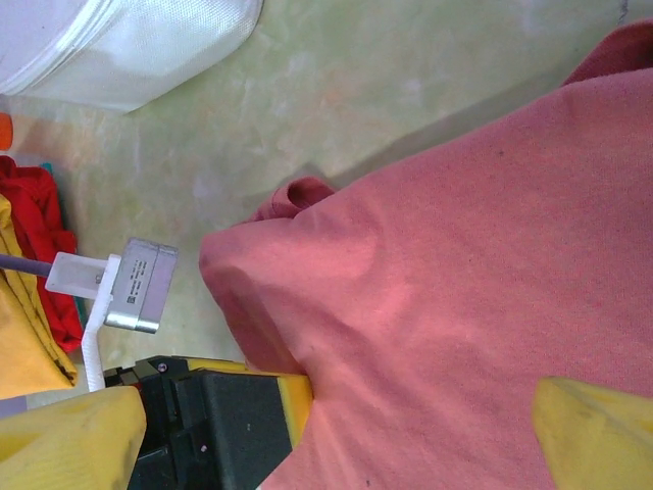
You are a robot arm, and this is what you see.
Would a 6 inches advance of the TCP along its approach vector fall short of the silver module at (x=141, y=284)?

No

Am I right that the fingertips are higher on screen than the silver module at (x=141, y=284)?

No.

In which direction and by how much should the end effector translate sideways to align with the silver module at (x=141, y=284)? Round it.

Maybe 3 inches left.

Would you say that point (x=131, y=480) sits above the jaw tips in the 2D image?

No.

